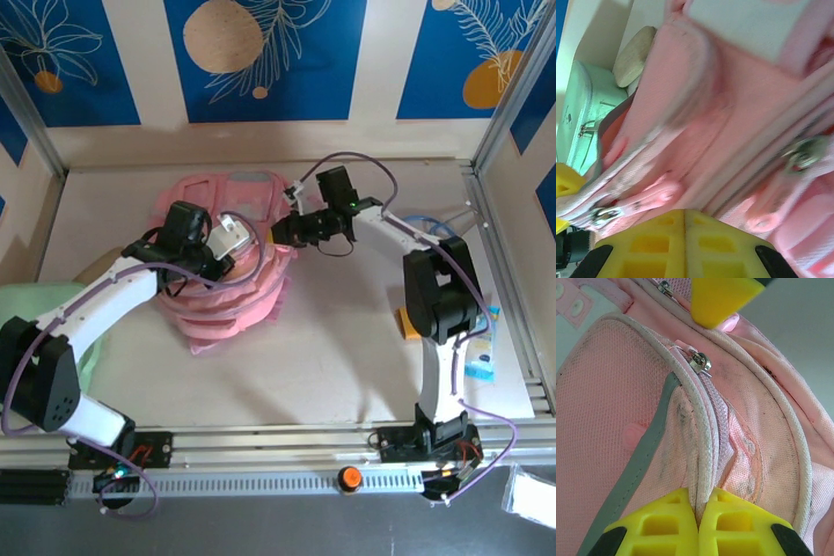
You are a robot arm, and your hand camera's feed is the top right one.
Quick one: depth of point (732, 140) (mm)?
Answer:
It's about 95 millimeters away.
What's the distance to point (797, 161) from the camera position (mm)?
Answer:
82 millimeters or so.
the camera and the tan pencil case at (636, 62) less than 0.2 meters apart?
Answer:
No
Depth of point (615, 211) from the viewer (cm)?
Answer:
Somewhere near 10.6 centimeters.
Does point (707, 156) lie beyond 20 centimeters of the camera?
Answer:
No
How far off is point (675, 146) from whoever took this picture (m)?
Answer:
Roughly 0.104 meters.
